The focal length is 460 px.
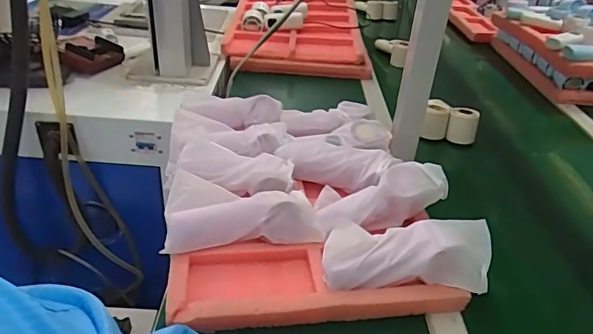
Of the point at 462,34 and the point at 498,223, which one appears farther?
the point at 462,34

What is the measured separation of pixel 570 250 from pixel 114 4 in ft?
4.423

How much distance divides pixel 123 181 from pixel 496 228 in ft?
2.259

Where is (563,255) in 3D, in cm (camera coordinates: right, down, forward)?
(42.3, 13.9, 72.7)

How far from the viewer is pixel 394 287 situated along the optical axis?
0.509 metres

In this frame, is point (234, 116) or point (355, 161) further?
point (234, 116)

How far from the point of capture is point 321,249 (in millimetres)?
551

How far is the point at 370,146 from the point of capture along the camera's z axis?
70.1 cm

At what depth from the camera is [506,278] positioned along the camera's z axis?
76.5cm

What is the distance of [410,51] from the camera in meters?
1.161

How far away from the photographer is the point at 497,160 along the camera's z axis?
32.08 inches

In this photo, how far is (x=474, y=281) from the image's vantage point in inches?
20.12

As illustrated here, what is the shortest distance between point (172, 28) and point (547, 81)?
0.877m

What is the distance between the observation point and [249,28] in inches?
45.57

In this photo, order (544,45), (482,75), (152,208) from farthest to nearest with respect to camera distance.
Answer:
(482,75) > (544,45) > (152,208)

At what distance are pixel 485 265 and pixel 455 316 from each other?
0.073m

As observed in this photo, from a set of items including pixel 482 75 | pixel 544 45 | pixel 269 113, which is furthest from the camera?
pixel 482 75

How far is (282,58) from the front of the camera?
107.5 cm

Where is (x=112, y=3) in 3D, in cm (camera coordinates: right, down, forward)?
(-56.0, -49.6, 139.7)

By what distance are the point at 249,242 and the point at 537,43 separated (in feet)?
3.127

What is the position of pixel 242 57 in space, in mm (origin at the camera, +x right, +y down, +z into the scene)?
(-127, -256, 1071)

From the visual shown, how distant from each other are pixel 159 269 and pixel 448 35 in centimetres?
110.2

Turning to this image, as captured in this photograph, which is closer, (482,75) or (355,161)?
(355,161)
